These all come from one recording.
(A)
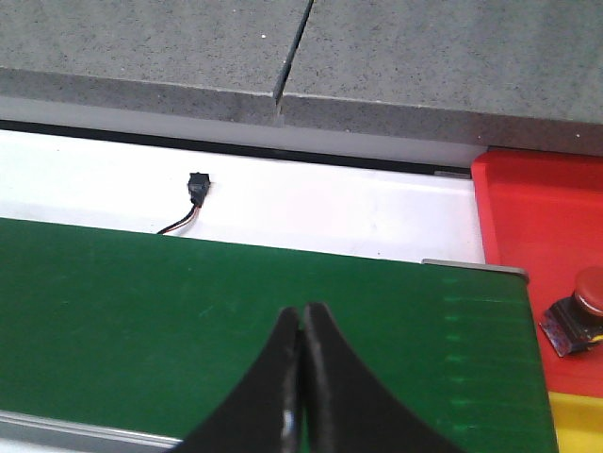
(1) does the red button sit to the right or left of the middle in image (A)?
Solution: right
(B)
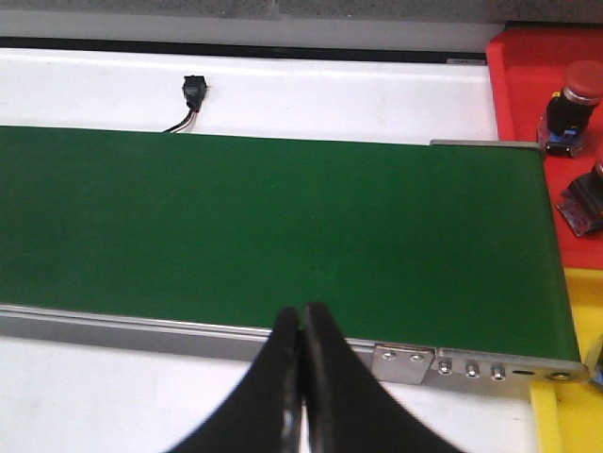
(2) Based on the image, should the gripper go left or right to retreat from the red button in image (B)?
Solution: left
